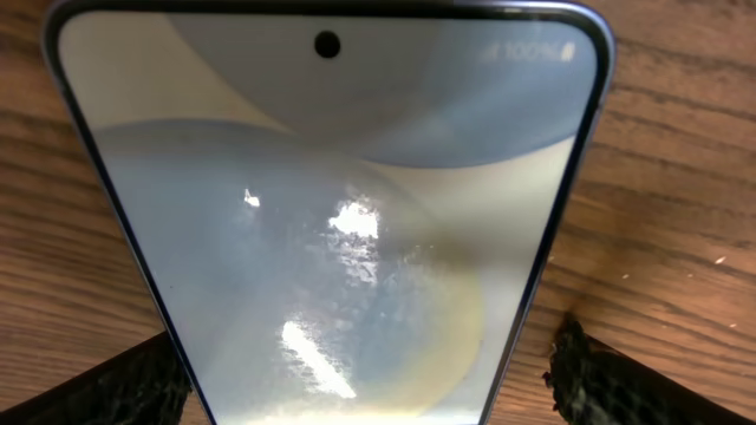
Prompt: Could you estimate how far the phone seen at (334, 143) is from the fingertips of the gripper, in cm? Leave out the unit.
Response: 5.6

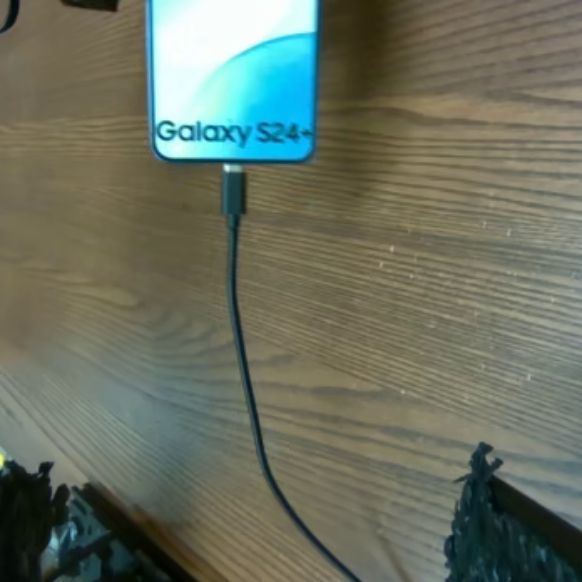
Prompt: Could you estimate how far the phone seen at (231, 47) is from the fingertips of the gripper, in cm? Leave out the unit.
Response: 20.9

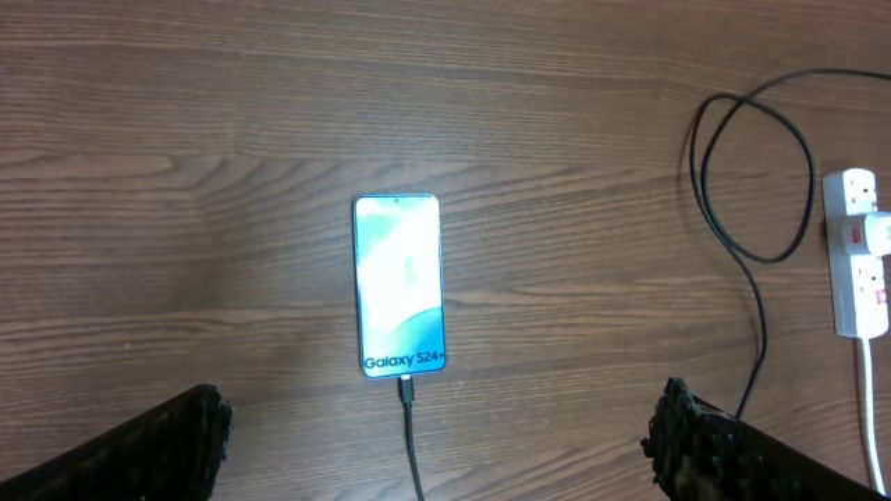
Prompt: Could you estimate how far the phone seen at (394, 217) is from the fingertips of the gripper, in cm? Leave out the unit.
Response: 31.3

